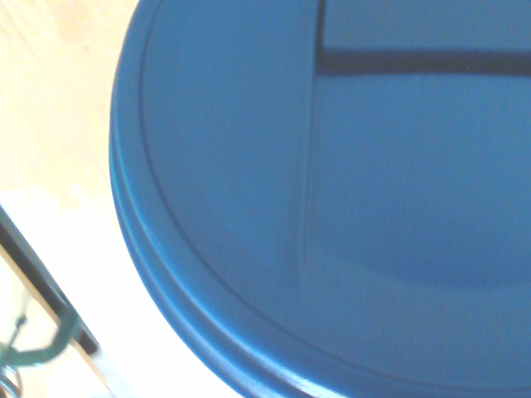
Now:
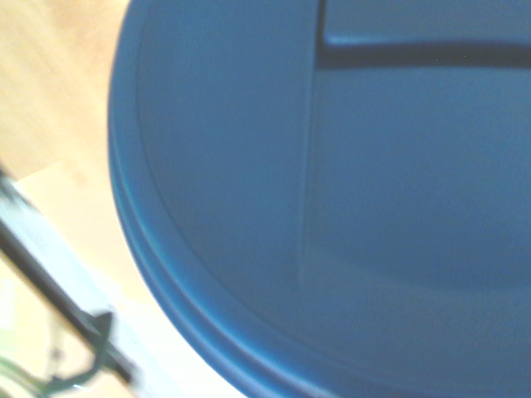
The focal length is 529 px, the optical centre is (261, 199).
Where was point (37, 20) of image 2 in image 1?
[25, 20]
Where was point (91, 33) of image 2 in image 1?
[86, 44]
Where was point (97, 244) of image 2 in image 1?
[69, 253]
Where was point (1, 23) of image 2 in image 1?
out of view
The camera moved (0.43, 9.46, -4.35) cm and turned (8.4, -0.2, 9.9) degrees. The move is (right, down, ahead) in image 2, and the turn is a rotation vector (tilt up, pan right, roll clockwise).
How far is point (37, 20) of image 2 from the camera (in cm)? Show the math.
Match in image 1: (25, 20)
Lens distortion: small
With the camera's turn undone = (25, 20) rotated by (-8.4, 0.2, -9.9) degrees = (15, 144)
Disparity in y = 144 − 20 = 124 px
Pixels from centre = 144 − 199 = -55 px
Depth = (focal length × move down − pixels from centre × move ahead) / disparity = (529 × 9.46 − (-55) × (-4.35)) / 124 = (5004.34 − 239.25) / 124 = 4765.09 / 124 = 38.4 cm
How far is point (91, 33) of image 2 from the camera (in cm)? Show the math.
Match in image 1: (86, 44)
Lens distortion: small
With the camera's turn undone = (86, 44) rotated by (-8.4, 0.2, -9.9) degrees = (76, 156)
Disparity in y = 156 − 33 = 123 px
Pixels from centre = 156 − 199 = -43 px
Depth = (focal length × move down − pixels from centre × move ahead) / disparity = (529 × 9.46 − (-43) × (-4.35)) / 123 = (5004.34 − 187.05) / 123 = 4817.29 / 123 = 39.2 cm
